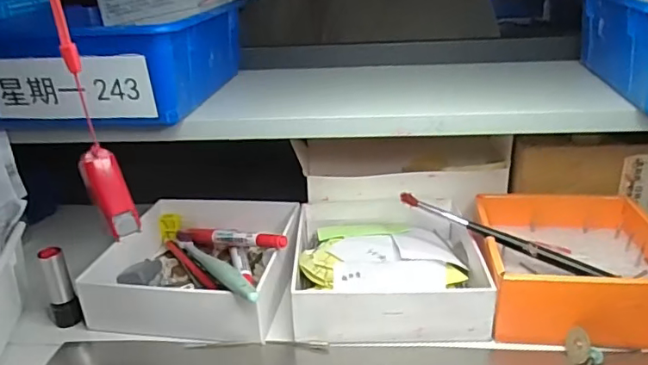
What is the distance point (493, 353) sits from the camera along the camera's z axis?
1.117 feet

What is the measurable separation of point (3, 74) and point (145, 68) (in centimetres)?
9.7

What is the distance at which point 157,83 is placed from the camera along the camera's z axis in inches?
12.93

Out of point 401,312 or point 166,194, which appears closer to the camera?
point 401,312

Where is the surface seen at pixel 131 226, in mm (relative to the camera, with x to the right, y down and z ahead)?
(-98, 23, 267)

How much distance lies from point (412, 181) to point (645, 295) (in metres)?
0.190

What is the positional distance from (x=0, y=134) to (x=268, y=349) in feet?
0.792

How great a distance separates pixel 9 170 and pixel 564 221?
424mm

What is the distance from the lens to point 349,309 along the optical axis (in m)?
0.338

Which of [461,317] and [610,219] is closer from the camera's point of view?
[461,317]

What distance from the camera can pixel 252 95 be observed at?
0.422m

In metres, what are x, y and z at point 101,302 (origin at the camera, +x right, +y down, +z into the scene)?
(-0.157, 0.085, 0.371)

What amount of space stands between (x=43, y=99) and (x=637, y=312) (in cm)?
39.9

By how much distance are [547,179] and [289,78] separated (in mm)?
227

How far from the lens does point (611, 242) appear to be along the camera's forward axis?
398 millimetres

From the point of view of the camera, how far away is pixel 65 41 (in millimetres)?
234

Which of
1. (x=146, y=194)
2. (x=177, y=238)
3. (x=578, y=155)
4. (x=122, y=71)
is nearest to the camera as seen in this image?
(x=122, y=71)

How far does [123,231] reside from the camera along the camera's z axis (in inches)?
10.43

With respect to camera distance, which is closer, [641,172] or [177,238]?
[641,172]

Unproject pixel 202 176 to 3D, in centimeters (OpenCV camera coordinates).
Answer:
(-18.4, -0.8, 79.5)

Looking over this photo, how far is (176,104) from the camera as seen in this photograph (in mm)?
339

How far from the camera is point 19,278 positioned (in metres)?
0.388

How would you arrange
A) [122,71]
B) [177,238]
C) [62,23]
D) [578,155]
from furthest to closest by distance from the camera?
[177,238] → [578,155] → [122,71] → [62,23]
